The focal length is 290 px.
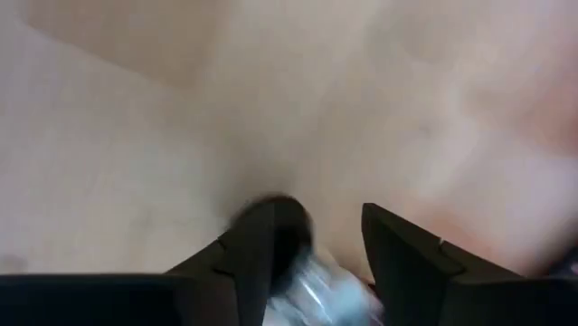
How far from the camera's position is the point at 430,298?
0.06m

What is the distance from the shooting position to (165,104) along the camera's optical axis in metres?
0.11

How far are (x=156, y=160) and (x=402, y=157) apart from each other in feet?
0.38

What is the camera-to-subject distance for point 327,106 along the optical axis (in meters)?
0.12

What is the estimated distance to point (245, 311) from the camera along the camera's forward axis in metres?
0.07

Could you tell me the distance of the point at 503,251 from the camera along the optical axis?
230 mm

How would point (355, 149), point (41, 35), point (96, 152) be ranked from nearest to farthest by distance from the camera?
point (41, 35), point (96, 152), point (355, 149)

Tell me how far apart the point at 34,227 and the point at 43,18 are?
8.3cm

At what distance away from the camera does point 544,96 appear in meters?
0.15

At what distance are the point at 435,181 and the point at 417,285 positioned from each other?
115mm

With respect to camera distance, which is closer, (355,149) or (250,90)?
(250,90)

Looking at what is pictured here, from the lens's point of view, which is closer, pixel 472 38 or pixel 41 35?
pixel 41 35

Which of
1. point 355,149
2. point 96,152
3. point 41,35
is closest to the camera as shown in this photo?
point 41,35

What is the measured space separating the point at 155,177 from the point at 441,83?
134mm

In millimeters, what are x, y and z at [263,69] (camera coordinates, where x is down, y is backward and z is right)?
(-35, -111, -9)

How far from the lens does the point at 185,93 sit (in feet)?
0.35

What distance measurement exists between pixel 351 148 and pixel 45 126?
4.76 inches

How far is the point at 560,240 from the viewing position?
0.24m

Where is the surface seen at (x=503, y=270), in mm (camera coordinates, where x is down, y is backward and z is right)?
(22, -60, 45)

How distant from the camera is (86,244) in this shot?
13.0 cm

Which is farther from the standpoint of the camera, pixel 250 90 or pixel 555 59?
pixel 555 59

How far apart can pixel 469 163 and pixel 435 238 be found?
0.374 ft

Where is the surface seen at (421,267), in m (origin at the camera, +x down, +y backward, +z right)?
(0.024, -0.066, 0.030)
